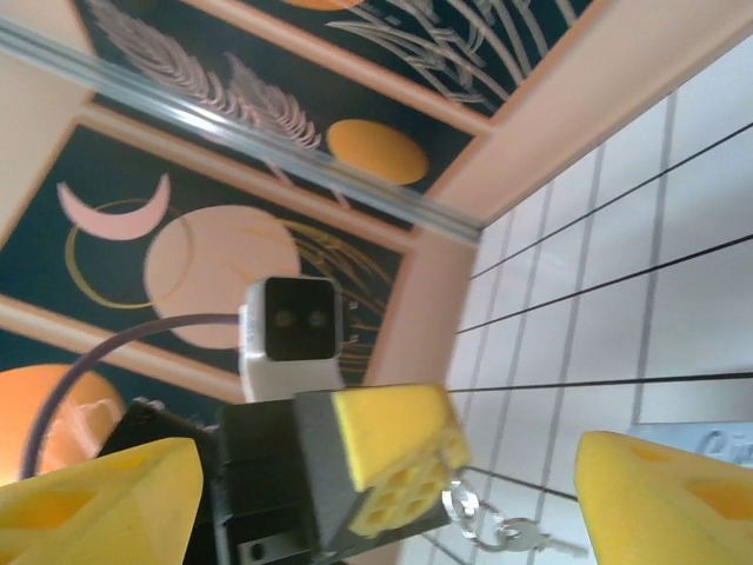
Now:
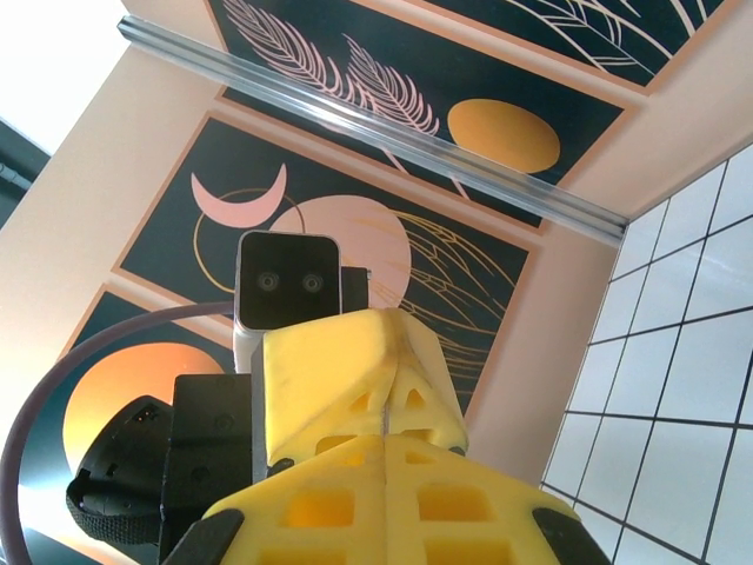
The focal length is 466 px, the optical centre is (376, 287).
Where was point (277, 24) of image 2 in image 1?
[153, 34]
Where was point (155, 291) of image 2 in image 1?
[28, 311]
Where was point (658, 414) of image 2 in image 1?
[513, 384]
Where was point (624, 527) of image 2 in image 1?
[492, 477]
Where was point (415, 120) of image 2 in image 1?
[297, 135]
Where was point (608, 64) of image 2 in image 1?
[460, 100]
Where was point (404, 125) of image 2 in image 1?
[285, 139]
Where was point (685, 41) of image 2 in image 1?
[515, 89]
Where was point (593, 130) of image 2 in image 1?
[452, 150]
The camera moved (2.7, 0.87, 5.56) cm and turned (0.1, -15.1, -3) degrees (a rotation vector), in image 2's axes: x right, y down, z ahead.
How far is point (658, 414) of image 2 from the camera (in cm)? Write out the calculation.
Same point in image 1: (513, 384)
Lens distortion: small
Without the rotation = (513, 384) rotated by (-0.1, 15.1, 3) degrees = (655, 408)
Disparity in y = 408 − 414 = -6 px, too small to triangulate
Estimated depth ≈ 43.7 cm
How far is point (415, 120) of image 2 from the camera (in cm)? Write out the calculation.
Same point in image 1: (297, 135)
Lens distortion: small
Without the rotation = (297, 135) rotated by (-0.1, 15.1, 3) degrees = (429, 136)
Disparity in y = 136 − 120 = 16 px
Pixels from centre = 136 − 287 = -151 px
Depth = (focal length × move down − pixels from centre × move ahead) / disparity = (466 × 0.87 − (-151) × 5.56) / 16 = (405.42 − (-839.56)) / 16 = 1244.98 / 16 = 77.8 cm
